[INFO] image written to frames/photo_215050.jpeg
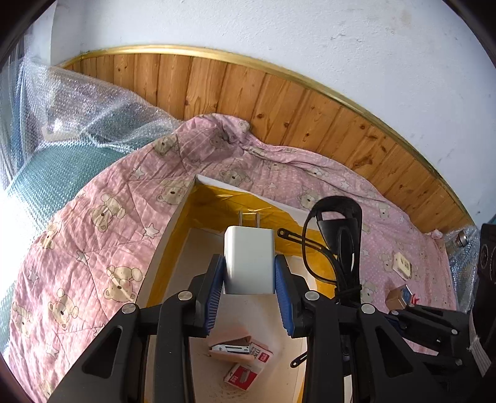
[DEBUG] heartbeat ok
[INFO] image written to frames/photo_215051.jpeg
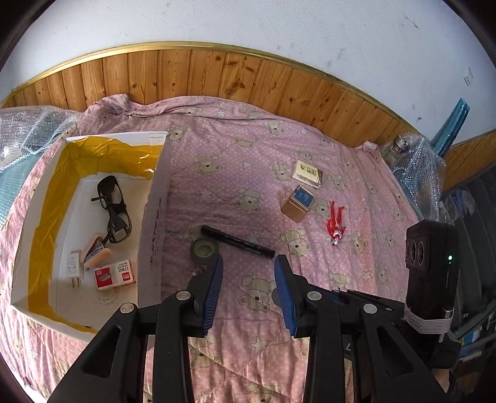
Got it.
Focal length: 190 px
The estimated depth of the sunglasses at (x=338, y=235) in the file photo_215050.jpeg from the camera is 12.4 cm.
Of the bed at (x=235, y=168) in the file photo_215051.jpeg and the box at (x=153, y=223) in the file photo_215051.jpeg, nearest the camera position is the box.
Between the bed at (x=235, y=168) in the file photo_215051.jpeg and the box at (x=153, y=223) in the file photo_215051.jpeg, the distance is 25.3 cm.
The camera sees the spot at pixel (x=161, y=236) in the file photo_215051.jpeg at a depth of 27.3 cm.
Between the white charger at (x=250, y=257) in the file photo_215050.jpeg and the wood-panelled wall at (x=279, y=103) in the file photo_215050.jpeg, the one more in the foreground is the white charger.
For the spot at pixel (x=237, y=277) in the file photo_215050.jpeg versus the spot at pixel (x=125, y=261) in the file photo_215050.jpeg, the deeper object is the spot at pixel (x=125, y=261) in the file photo_215050.jpeg.
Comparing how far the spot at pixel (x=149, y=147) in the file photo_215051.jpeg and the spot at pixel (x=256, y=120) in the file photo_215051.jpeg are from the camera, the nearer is the spot at pixel (x=149, y=147) in the file photo_215051.jpeg.
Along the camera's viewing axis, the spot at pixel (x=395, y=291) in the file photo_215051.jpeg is 34.6 cm out.
